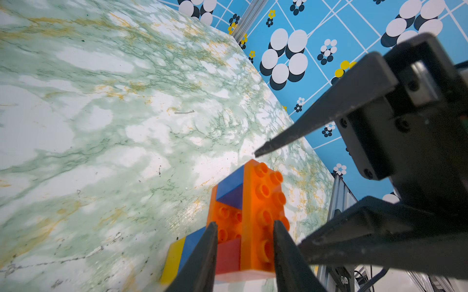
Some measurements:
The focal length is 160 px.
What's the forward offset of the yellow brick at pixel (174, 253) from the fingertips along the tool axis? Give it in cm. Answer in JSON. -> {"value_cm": 3.2}
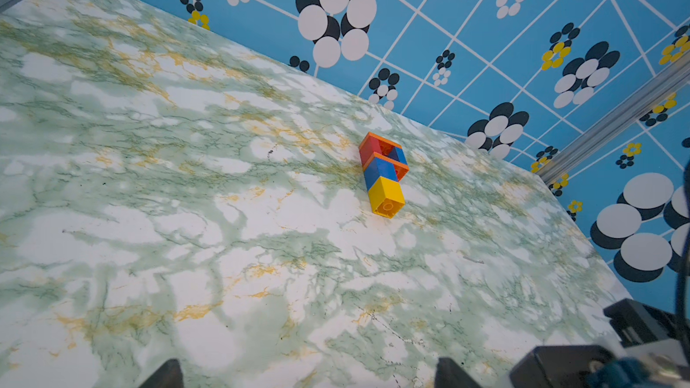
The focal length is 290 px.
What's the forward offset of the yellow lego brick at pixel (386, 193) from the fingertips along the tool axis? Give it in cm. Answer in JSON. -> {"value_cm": 29.5}
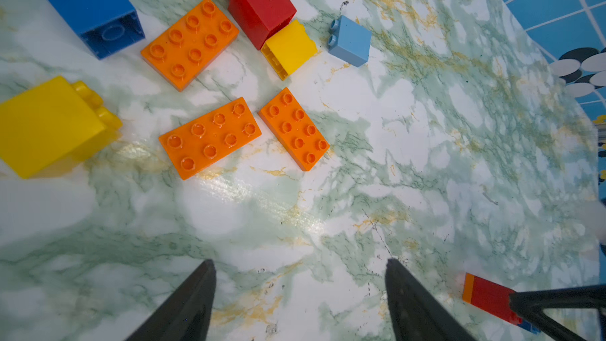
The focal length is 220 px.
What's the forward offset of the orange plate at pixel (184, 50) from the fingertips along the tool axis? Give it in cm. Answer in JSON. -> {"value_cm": 10.9}
